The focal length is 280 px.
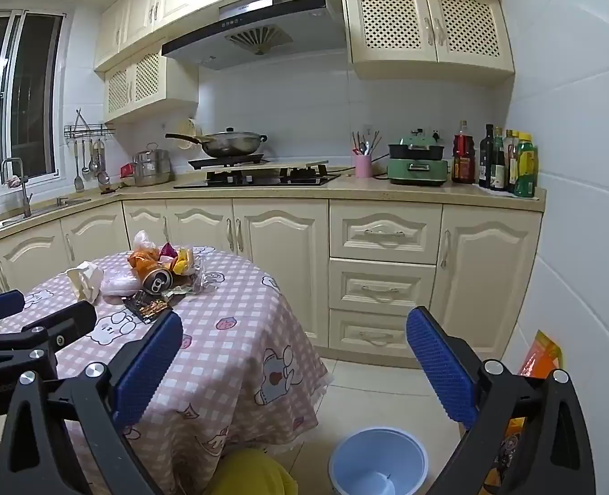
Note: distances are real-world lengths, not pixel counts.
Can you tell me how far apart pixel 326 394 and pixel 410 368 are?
400 mm

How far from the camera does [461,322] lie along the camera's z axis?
3.141 feet

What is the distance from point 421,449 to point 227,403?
553mm

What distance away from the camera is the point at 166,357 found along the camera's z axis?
9.5cm

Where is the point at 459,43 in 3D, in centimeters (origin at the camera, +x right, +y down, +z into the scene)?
(67.3, -84.9, 80.3)

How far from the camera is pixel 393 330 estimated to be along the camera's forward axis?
1.07 m

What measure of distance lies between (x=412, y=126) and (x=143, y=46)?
1.76 meters

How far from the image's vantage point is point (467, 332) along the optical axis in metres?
0.96

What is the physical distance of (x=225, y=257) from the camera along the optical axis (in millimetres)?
597

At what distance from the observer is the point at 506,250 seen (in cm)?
81.3

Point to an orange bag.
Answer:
(539, 355)

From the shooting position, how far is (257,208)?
107.8 cm

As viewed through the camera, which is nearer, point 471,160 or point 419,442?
point 419,442

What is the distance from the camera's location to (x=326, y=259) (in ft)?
3.46

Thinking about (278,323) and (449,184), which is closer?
(278,323)

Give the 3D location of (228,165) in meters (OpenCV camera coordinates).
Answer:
(-0.361, -0.389, 1.259)

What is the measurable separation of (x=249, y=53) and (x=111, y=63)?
1138 mm

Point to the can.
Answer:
(157,280)
